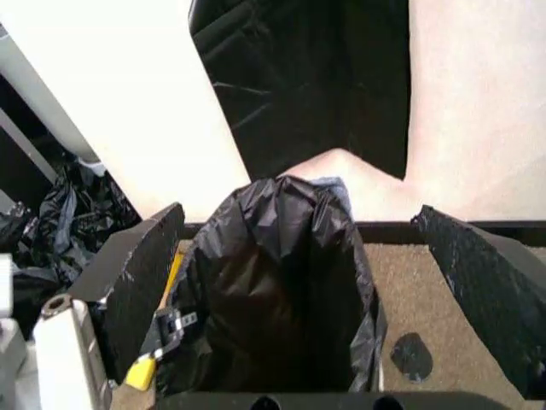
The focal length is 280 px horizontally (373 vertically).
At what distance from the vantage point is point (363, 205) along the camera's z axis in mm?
585

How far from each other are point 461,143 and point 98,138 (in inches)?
30.76

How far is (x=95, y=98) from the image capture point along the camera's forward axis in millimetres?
609

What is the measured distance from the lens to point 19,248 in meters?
0.915

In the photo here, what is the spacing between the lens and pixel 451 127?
42.9cm

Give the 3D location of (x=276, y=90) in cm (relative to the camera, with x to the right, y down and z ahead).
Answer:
(1.1, -13.9, 44.1)

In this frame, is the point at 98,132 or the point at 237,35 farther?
the point at 98,132

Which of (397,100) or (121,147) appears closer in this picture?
(397,100)

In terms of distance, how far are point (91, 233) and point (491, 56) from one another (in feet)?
3.566

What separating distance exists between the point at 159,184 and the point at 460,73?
0.669 meters

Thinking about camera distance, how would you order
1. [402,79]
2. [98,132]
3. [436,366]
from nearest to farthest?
[402,79], [436,366], [98,132]

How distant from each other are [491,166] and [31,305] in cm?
101.6

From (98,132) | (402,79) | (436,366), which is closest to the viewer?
(402,79)

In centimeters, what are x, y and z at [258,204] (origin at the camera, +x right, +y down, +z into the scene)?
(-1.7, -0.3, 38.3)

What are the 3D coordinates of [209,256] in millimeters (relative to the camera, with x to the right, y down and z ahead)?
(-84, 51, 382)

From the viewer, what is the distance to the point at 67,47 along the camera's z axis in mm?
546

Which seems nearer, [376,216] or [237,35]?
[237,35]

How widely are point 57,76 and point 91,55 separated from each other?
0.131 meters

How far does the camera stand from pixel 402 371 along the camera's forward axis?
1.604 feet

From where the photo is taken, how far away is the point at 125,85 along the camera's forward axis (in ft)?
1.843

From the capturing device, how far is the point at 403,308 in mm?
544

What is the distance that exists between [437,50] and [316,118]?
186 mm

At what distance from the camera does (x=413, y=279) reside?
56.4cm
